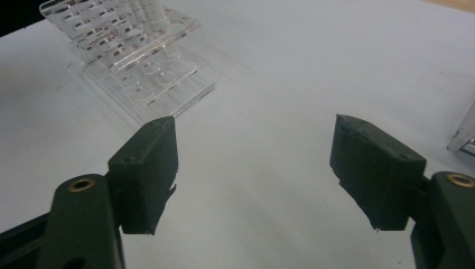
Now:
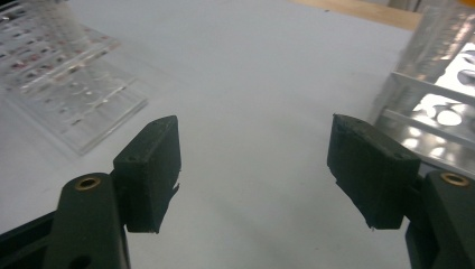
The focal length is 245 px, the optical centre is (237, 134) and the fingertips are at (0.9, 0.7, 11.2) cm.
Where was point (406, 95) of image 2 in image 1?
out of view
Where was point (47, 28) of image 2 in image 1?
[130, 7]
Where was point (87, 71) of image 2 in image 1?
[162, 51]
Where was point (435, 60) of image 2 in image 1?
out of view
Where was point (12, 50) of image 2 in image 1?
[98, 28]
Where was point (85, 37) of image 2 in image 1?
[166, 17]
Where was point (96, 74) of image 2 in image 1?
[170, 55]
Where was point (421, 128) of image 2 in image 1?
out of view
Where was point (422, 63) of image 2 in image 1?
out of view
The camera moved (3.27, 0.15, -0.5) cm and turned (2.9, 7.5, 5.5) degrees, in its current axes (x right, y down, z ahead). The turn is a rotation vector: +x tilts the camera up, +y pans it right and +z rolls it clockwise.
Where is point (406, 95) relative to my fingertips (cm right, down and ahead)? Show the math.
Same point in image 1: out of view, so can't triangulate
Estimated depth ≈ 15.7 cm
Right of the camera ≈ 11.0 cm
Down from the camera ≈ -2.5 cm
Offset = (right, down, depth) − fingertips = (11.0, -2.5, 15.7) − (0.9, 0.7, 11.2) = (10.1, -3.2, 4.5) cm
Would the fingertips close on that exact spot? no
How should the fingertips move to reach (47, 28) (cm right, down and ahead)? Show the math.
Same point in image 1: (130, 7)
Lens distortion: small
Without the rotation = (130, 7) rotated by (-2.9, -7.5, -5.5) degrees = (81, 27)
Disparity in x = 81 − 47 = 34 px
Pixels from centre = 81 − 237 = -156 px
Depth = (focal length × move right − pixels from centre × move ahead) / disparity = (245 × 3.27 − (-156) × (-0.5)) / 34 = (801.15 − 78) / 34 = 723.15 / 34 = 21.3 cm
Right of the camera ≈ -16.7 cm
Down from the camera ≈ -9.3 cm
Offset = (right, down, depth) − fingertips = (-16.7, -9.3, 21.3) − (0.9, 0.7, 11.2) = (-17.6, -10.0, 10.1) cm
Would the fingertips close on that exact spot? no
